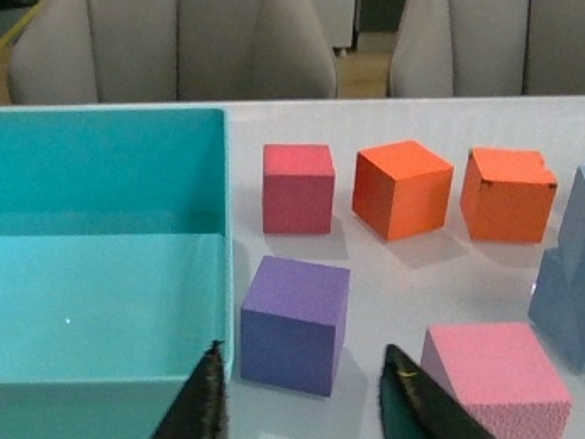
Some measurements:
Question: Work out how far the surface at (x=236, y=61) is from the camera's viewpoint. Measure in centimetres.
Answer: 103.6 cm

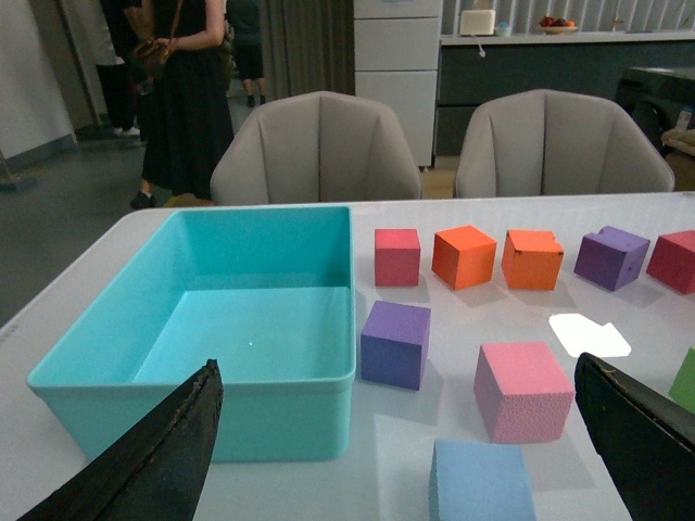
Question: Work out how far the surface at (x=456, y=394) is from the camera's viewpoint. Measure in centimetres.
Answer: 42.5 cm

